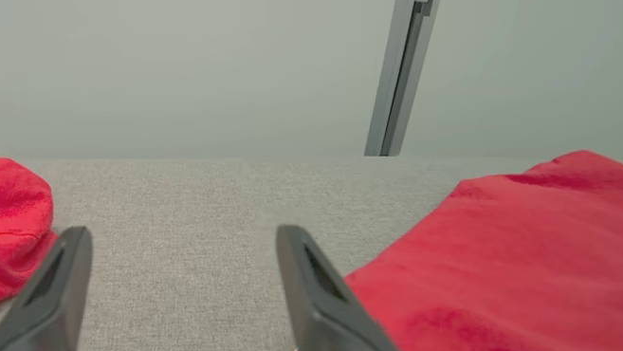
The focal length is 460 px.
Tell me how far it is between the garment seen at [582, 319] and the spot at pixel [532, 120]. 667 mm
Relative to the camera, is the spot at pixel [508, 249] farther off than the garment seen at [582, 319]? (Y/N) Y
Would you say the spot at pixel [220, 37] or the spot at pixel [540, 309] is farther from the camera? The spot at pixel [220, 37]
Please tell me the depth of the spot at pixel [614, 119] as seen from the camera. 919 mm
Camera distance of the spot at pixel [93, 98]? 668 mm
